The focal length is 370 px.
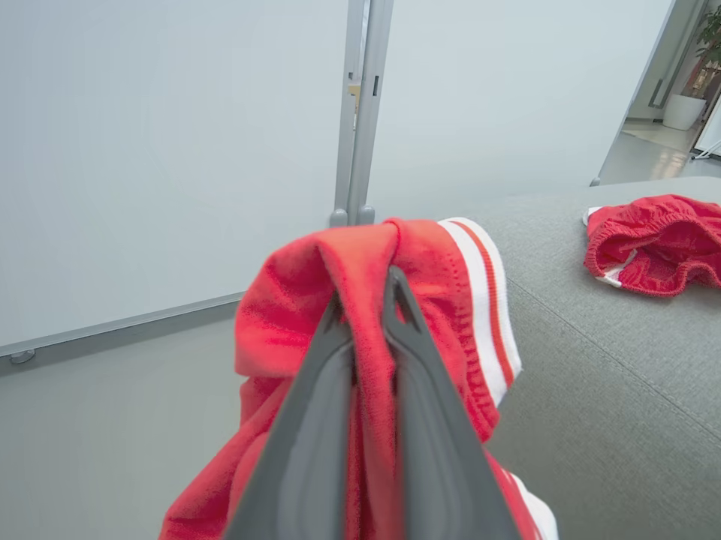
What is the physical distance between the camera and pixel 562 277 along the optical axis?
423mm

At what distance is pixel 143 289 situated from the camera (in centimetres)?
64.5

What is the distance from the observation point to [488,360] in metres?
0.106

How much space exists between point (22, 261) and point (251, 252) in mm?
348

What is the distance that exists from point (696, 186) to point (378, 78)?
76.9cm

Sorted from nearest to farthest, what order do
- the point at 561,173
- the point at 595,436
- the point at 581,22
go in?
the point at 595,436
the point at 581,22
the point at 561,173

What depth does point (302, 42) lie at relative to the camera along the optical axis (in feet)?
1.851

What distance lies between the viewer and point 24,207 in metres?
0.490

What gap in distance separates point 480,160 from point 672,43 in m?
4.506

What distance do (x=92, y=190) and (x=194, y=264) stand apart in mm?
200

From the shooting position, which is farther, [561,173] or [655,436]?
[561,173]

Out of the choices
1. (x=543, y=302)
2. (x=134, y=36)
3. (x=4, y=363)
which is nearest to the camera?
(x=543, y=302)

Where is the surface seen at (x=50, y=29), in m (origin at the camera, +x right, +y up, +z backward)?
(-0.371, 0.288, -0.410)

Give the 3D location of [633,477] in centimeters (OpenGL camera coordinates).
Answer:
(24.2, -18.4, -31.9)

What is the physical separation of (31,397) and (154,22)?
615 mm

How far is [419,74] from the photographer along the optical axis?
27.46 inches

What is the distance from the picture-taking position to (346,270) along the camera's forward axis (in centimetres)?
7.5

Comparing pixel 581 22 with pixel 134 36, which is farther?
pixel 581 22

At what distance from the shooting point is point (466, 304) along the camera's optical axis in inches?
3.86

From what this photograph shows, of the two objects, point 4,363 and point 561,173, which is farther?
point 561,173

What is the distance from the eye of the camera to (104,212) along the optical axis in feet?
1.797

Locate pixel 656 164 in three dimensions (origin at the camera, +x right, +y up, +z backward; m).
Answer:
(2.255, 0.804, -2.699)

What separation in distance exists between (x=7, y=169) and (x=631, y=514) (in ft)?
2.628
